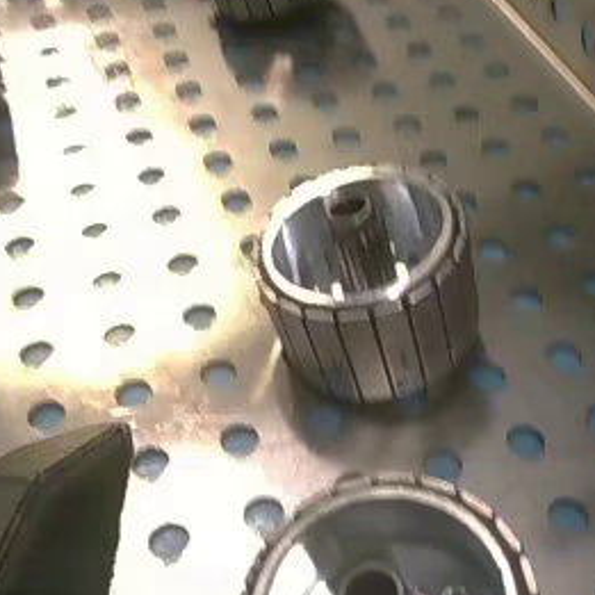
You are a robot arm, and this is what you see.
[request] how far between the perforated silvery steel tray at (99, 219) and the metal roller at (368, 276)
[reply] 7.6 cm
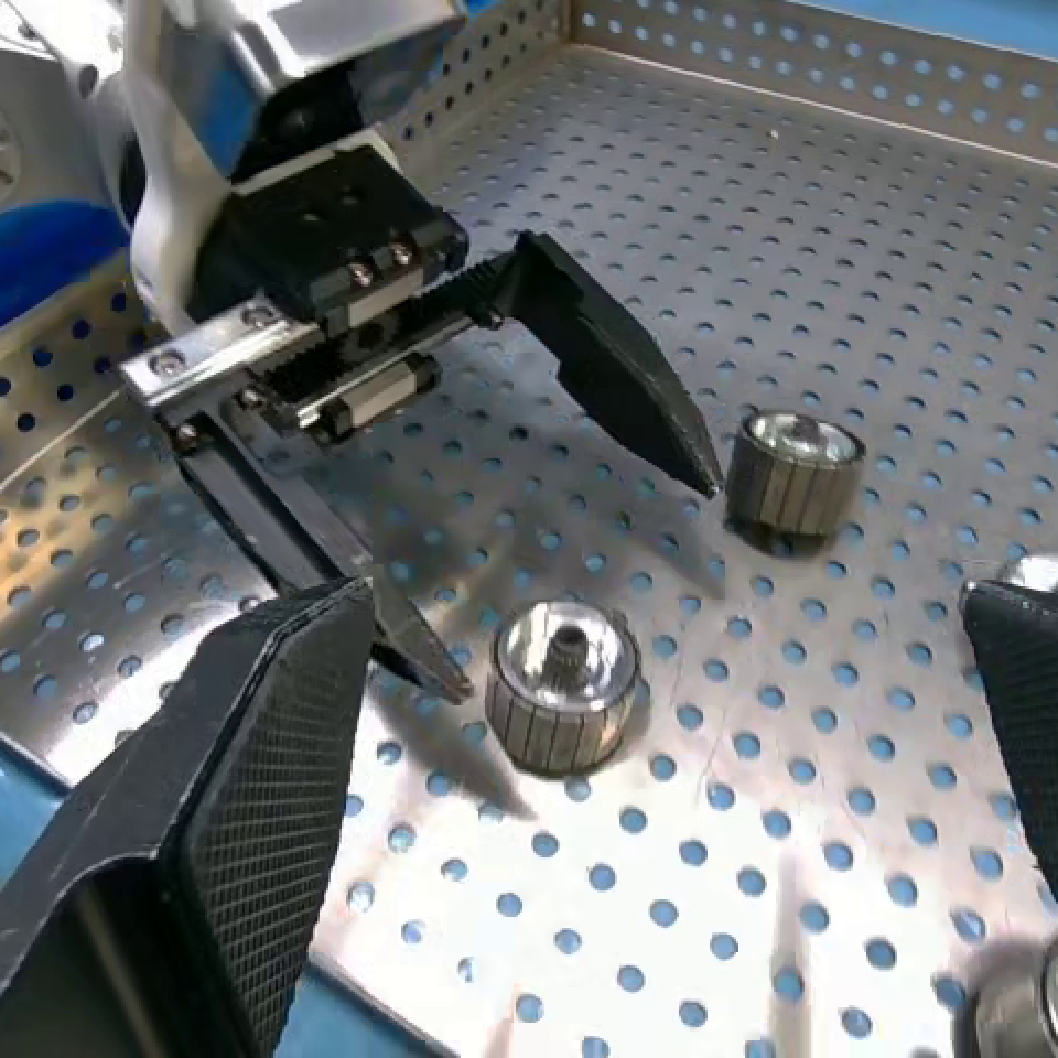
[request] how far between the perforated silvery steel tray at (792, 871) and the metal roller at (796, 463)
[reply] 10.6 cm
